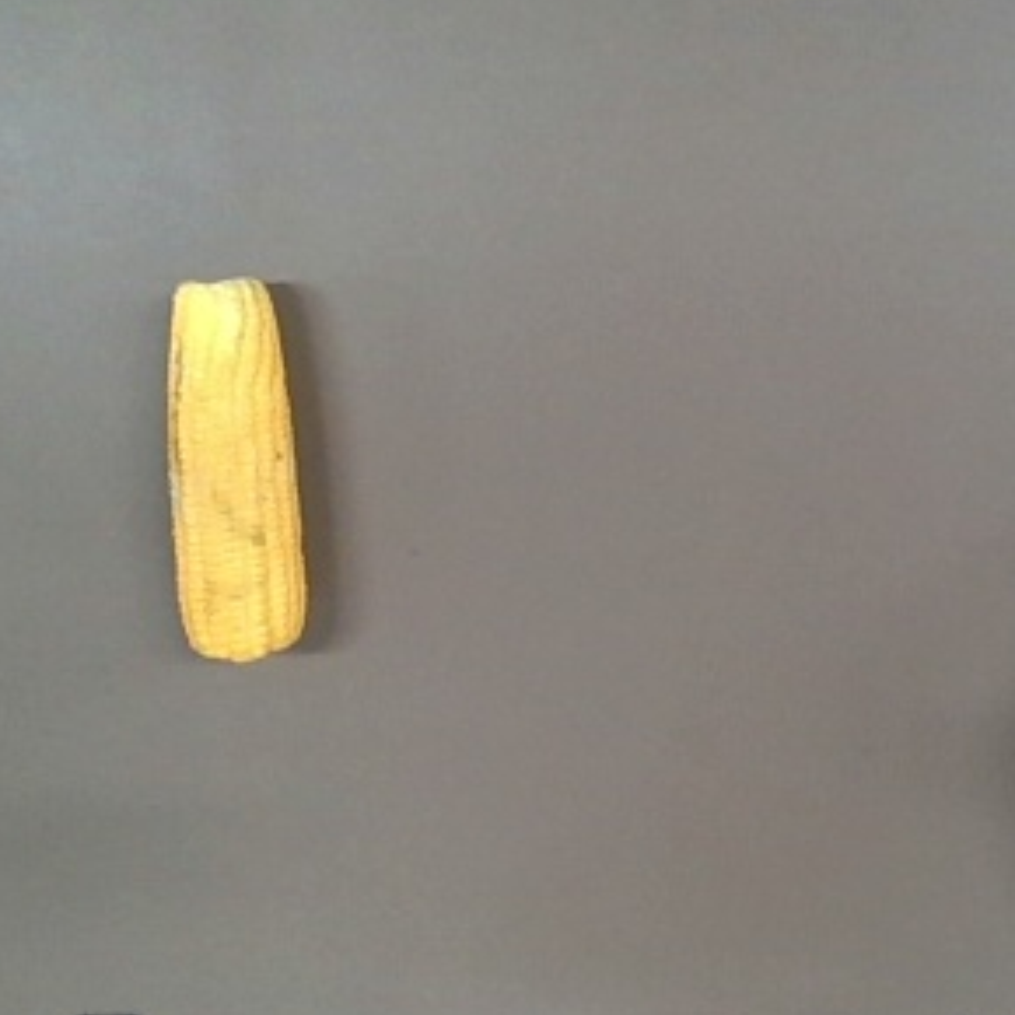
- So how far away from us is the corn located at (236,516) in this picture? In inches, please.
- That's 21.5 in.
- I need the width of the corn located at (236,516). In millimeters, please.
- Best guess: 49 mm.
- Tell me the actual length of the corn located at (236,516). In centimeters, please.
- It's 15.3 cm long.
